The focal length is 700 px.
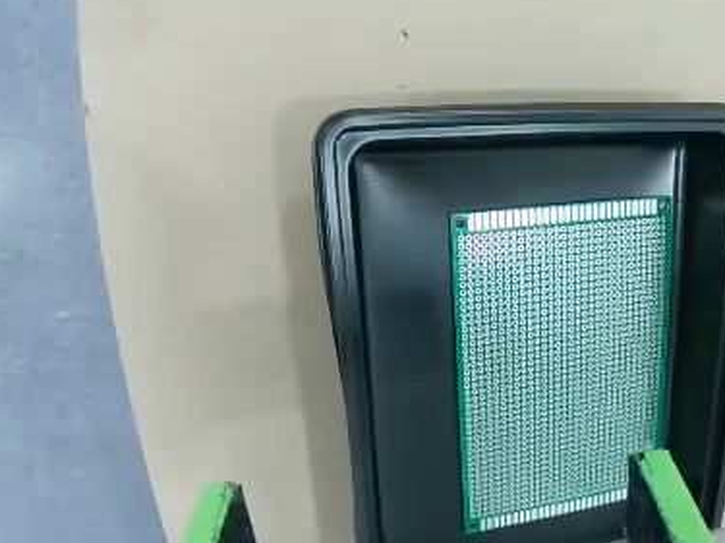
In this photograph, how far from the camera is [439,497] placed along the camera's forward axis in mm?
242

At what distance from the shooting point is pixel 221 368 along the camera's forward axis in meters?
0.22

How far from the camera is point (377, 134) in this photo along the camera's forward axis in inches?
7.29

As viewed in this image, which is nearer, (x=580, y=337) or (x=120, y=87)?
(x=120, y=87)

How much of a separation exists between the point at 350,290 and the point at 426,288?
1.51 inches

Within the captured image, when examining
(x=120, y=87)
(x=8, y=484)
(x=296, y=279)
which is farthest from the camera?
(x=8, y=484)

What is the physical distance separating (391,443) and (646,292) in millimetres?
105

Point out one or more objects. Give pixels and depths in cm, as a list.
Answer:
- green BCB (563, 362): 23.6 cm

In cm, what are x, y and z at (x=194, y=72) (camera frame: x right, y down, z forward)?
(-5.0, -5.8, 19.7)

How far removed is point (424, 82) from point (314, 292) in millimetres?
73

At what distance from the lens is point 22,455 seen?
1.08 metres

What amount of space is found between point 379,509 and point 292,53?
0.15 metres

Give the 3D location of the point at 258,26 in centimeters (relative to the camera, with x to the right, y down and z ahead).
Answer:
(-3.2, -7.2, 19.6)

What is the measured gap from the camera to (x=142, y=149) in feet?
0.66

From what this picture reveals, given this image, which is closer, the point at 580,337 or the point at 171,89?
the point at 171,89

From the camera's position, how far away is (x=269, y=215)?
0.21m

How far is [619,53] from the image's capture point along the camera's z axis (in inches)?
8.38

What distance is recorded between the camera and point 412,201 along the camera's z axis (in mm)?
214
